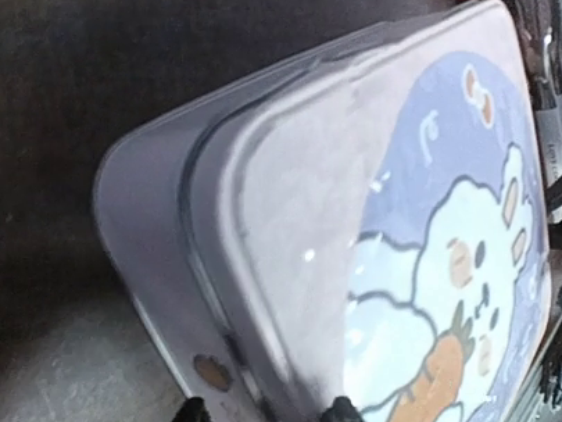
Is it pixel (x=194, y=321) or pixel (x=543, y=313) that's farther from the camera? Use a full sentence. Answer: In terms of distance to the camera, between pixel (x=194, y=321) and pixel (x=543, y=313) the larger belongs to pixel (x=543, y=313).
Find the distance between pixel (x=121, y=364) and the camera. Tell me briefly. Answer: The range from the camera to pixel (x=121, y=364) is 12.6 centimetres.
Could you estimate how far pixel (x=264, y=13) is from the camera? Tell me briefly. Answer: The photo places pixel (x=264, y=13) at a depth of 15.8 centimetres.
